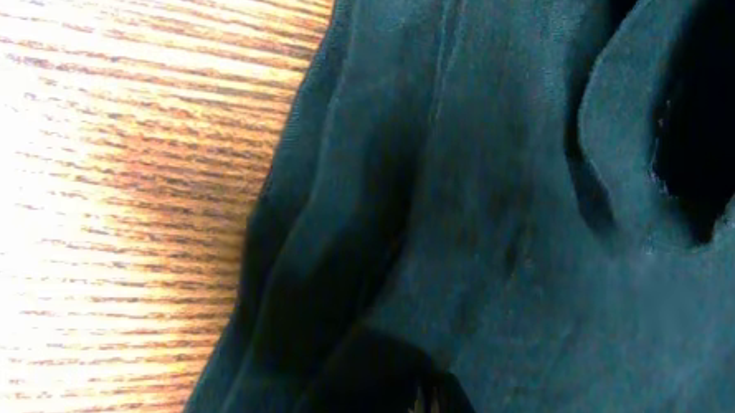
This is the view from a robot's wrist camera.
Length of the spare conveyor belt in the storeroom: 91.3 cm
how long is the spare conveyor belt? 91.3 cm
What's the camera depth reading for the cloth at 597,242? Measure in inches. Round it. 5
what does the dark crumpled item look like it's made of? Woven fabric
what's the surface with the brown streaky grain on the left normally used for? It looks like a tabletop or floor, normally used for supporting things.
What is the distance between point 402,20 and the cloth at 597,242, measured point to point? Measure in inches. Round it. 3
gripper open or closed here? Can't tell, the jaws aren't clearly visible
